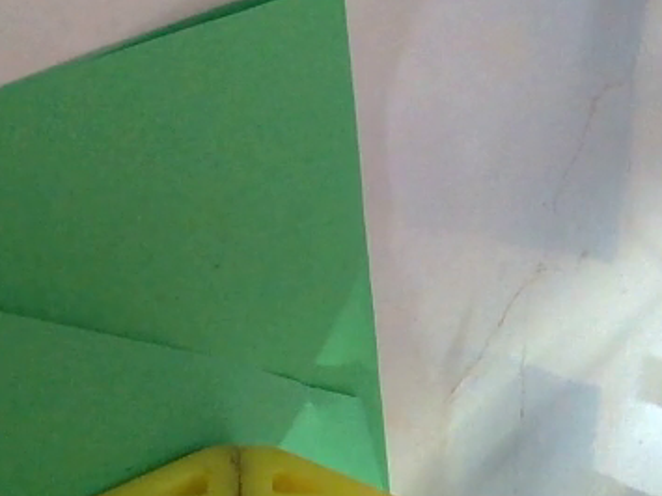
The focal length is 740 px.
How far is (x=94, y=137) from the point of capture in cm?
6.6

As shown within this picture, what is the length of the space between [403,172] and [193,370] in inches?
2.05

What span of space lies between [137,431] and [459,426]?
94 mm

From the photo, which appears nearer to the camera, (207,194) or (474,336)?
(207,194)

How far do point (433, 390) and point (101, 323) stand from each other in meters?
0.087

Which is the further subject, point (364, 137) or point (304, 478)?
point (364, 137)

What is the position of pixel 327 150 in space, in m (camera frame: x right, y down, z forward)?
(-0.001, -0.013, 0.097)

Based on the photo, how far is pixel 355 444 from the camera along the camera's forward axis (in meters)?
0.119

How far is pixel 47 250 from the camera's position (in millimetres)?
64

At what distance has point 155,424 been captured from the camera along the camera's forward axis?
0.080m

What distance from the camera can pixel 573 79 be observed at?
172 millimetres

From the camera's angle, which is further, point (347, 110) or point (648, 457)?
point (648, 457)

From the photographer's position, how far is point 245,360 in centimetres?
9.2

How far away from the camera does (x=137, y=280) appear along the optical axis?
74 millimetres

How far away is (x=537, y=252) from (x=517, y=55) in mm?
50

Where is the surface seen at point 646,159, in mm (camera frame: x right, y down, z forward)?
(95, -27, 236)

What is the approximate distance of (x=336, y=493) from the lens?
0.079 m

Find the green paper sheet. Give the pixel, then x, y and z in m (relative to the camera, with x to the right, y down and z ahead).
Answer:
(60, 271), at (-0.025, 0.002, 0.066)
